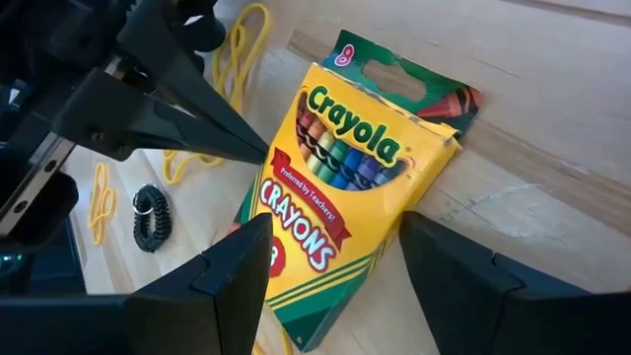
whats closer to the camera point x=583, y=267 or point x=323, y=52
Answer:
Point x=583, y=267
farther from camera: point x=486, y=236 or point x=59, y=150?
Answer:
Point x=59, y=150
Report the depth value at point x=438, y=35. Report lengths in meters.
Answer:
About 0.121m
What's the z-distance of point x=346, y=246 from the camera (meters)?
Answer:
About 0.120m
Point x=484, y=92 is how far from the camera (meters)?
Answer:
About 0.109m
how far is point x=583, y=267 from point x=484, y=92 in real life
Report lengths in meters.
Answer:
About 0.060m
